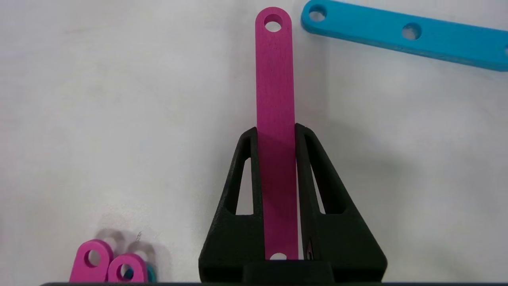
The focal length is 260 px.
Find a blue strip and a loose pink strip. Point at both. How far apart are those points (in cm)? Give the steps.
Blue strip: pixel (405, 36), depth: about 14.2 cm
Loose pink strip: pixel (276, 99), depth: about 12.8 cm
Gap in the image plane: about 8.2 cm
Depth gap = 14.2 - 12.8 = 1.4 cm
Straight-line distance = sqrt(gap in the image plane^2 + depth gap^2) = sqrt(8.2^2 + 1.4^2) = 8.3 cm
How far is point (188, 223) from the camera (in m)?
0.15
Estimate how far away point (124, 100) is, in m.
0.16
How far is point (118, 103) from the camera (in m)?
0.16
